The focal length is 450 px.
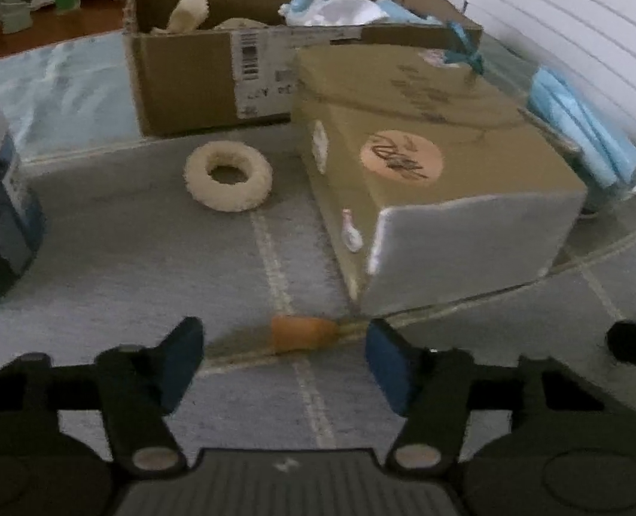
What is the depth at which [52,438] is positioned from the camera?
59 millimetres

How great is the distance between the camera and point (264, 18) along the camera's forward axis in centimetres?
32.1

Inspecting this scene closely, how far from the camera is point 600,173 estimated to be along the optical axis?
0.194 m

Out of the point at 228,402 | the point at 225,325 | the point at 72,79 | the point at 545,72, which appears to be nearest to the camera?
the point at 228,402

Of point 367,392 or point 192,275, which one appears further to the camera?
point 192,275

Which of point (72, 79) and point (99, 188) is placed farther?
point (72, 79)

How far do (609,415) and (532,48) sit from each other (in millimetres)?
436

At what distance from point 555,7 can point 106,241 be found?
431 mm

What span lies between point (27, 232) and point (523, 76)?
0.385 meters

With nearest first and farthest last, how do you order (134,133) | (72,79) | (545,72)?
1. (545,72)
2. (134,133)
3. (72,79)

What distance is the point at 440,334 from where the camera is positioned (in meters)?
0.172

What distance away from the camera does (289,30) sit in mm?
215

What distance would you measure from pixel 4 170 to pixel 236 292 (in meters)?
0.115

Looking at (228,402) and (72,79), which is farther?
(72,79)

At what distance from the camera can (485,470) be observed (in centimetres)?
5.9

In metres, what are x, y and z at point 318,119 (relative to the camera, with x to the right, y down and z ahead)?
(0.000, -0.061, 0.189)

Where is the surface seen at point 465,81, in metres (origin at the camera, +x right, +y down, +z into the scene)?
(0.074, -0.085, 0.198)

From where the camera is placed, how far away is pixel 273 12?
32.0cm

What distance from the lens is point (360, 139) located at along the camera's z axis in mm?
154

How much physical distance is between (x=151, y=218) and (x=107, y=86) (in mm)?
156

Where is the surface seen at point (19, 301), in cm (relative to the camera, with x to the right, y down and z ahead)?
(-13.3, 2.2, 16.7)

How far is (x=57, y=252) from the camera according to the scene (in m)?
0.186

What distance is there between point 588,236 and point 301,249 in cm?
16.1
